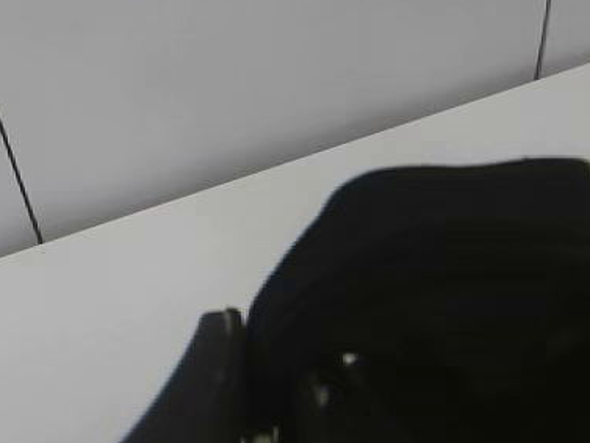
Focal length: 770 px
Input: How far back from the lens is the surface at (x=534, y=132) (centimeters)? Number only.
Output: 55.9
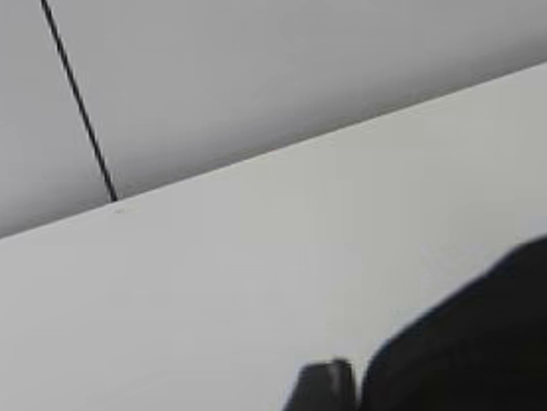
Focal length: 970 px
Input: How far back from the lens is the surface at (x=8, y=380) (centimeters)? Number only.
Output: 42.0
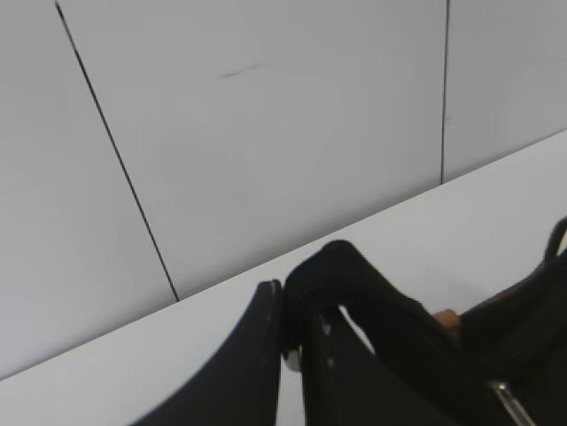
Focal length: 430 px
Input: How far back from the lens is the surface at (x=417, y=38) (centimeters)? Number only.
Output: 55.4
